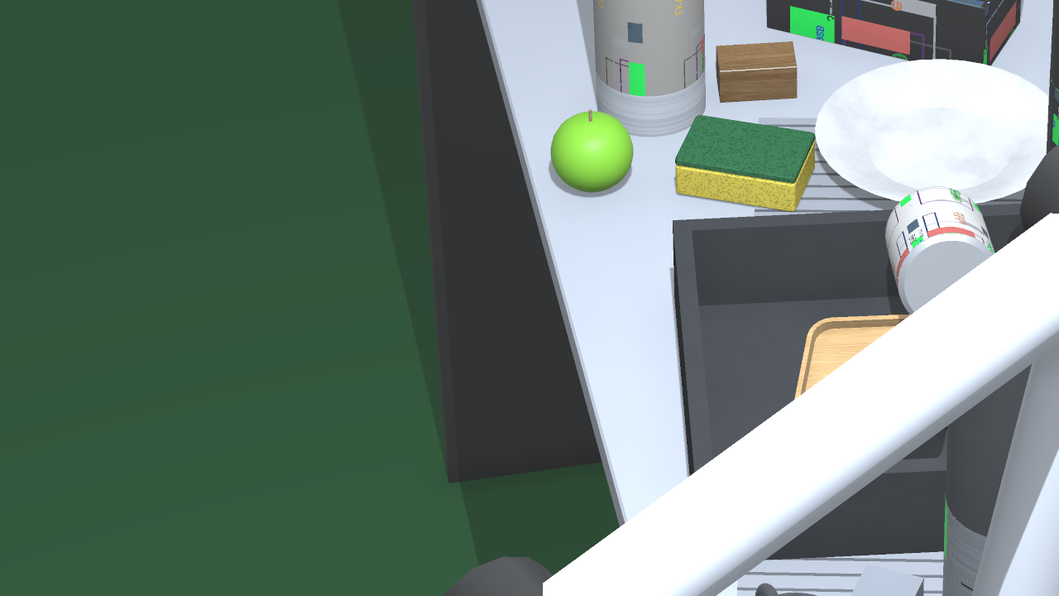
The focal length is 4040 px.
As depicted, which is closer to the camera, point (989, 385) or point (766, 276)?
point (989, 385)

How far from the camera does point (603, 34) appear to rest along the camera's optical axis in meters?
3.200

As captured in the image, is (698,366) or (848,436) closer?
(848,436)

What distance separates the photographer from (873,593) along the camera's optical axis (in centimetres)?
276.5

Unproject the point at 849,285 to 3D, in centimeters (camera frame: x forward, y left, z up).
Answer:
(305.0, -24.1, 0.9)

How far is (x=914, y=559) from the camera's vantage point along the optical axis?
2.829 m

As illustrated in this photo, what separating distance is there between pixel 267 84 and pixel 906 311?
2025 mm

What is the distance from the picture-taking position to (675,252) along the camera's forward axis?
2.993 metres

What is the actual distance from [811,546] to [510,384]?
1.475m

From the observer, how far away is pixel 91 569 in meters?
4.270

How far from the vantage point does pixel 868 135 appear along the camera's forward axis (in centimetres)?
321.7

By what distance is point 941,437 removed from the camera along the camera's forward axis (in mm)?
2926

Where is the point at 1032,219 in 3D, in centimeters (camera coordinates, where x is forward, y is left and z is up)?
(234.1, -29.1, 4.5)

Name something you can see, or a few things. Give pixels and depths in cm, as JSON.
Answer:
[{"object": "plate", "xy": [935, 129], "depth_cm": 322.1}, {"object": "sponge", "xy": [745, 163], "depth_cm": 314.5}]

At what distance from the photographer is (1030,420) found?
238.8cm

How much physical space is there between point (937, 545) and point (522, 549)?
146.9 centimetres

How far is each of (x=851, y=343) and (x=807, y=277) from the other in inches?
4.45

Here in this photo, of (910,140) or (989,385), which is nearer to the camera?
(989,385)
